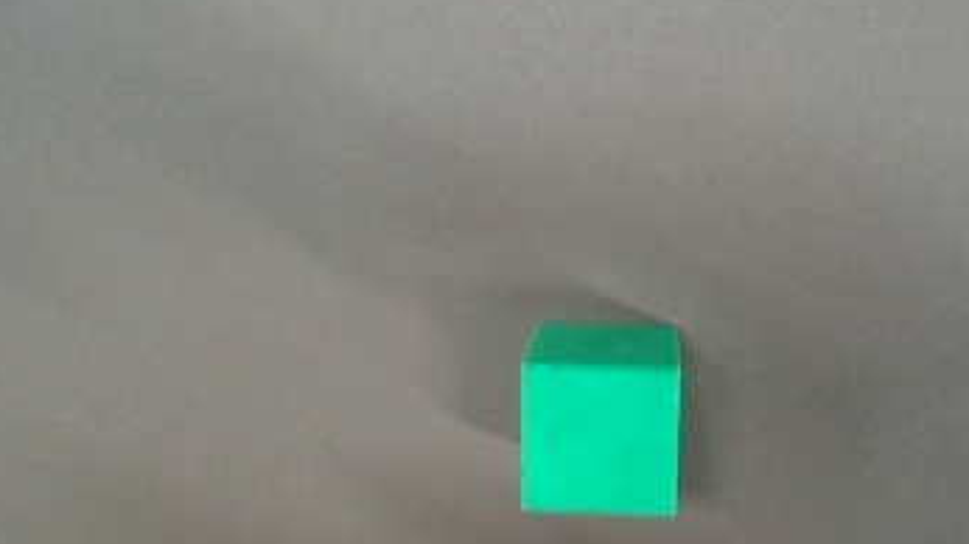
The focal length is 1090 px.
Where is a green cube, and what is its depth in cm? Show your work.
Pixel: (606, 422)
Endpoints: (518, 416), (680, 421)
Size in the image = √((680 − 518)² + (421 − 416)²) = 162 px
Actual size ≈ 3.3 cm
Depth = focal length × actual size ÷ size in the image = 1090 × 3.3 ÷ 162 = 22.2 cm
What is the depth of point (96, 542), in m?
0.285
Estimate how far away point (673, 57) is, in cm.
24.2
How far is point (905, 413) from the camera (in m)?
0.262
